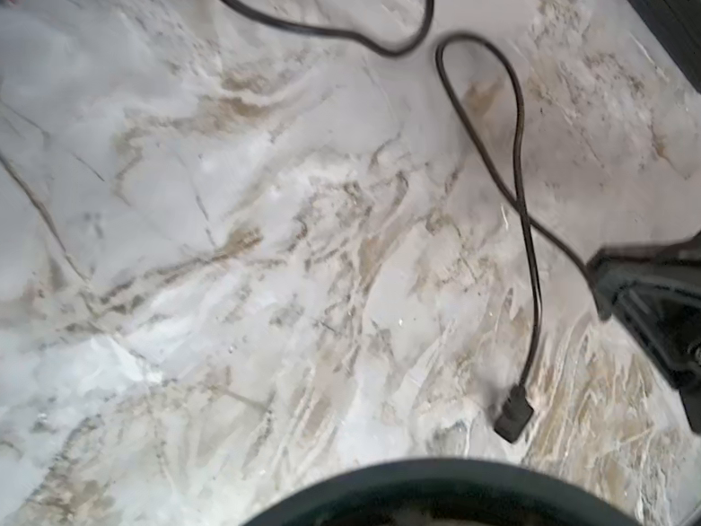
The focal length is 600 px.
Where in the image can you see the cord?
(527, 251)

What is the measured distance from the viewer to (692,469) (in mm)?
548

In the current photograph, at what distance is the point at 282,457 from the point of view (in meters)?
0.327

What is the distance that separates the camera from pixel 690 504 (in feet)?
1.801

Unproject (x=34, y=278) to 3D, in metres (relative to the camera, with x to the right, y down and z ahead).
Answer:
(-0.126, 0.006, 0.271)

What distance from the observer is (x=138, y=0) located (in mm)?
291

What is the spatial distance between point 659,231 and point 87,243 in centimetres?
45.9

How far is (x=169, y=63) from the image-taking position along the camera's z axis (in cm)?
29.8

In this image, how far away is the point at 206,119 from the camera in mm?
307

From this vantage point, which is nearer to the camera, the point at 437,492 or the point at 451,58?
the point at 437,492

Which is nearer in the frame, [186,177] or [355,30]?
[186,177]

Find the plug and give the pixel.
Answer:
[513, 417]

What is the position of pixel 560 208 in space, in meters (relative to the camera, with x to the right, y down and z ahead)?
(0.163, -0.039, 0.444)

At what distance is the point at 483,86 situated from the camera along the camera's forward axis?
1.318ft

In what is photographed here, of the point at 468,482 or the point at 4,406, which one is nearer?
the point at 468,482

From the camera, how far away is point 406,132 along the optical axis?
0.368 meters

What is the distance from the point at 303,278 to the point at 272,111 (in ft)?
0.274

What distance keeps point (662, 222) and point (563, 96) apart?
0.552 feet
